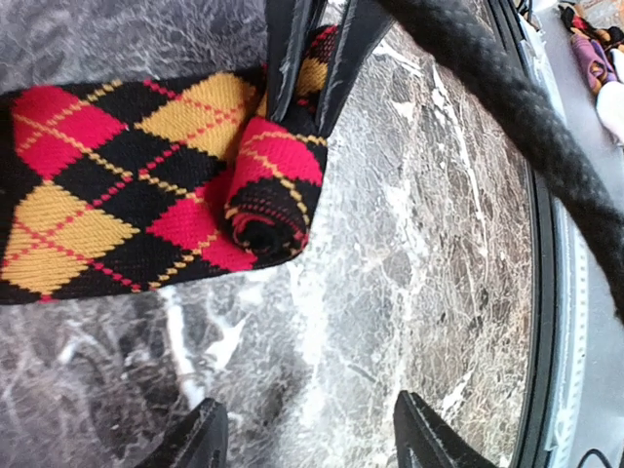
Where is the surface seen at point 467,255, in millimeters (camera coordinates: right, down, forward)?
(89, 11, 168)

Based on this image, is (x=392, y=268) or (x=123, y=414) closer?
(x=123, y=414)

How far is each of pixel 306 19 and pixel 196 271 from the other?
87mm

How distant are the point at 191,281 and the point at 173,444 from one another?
0.187 ft

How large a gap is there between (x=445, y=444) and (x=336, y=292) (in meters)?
0.078

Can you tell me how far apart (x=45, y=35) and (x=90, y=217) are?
8.9 cm

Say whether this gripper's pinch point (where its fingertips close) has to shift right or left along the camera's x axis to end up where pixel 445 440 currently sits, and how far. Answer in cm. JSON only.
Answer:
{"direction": "right", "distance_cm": 3.0}

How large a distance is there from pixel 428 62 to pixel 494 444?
25.0 cm

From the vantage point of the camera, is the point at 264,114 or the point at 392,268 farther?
the point at 392,268

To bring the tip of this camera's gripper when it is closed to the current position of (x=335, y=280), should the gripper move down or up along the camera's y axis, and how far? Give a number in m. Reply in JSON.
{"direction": "up", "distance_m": 0.036}

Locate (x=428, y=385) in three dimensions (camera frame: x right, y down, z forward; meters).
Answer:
(0.061, 0.073, 0.145)

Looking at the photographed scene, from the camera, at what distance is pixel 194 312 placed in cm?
10.8

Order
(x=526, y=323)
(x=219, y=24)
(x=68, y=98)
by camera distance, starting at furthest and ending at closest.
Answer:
(x=526, y=323), (x=219, y=24), (x=68, y=98)

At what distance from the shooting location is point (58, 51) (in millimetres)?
96

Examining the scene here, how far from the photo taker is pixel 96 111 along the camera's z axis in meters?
0.094

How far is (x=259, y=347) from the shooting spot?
115mm

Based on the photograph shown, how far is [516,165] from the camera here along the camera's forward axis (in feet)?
0.685

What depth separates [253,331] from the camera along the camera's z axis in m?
0.115

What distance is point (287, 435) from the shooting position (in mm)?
113

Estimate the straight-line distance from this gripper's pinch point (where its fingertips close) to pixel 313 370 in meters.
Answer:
0.030

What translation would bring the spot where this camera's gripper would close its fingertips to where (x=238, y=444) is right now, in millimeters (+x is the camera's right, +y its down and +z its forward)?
(-27, 23, 13)

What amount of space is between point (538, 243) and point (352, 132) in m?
0.172

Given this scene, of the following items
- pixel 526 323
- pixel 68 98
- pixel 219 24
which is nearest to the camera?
pixel 68 98

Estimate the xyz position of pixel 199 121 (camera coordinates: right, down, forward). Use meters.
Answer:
(-0.036, -0.039, 0.107)

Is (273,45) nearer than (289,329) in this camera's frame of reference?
Yes

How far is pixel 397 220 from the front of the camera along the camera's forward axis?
15.0cm

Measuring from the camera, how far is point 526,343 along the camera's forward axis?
186 millimetres
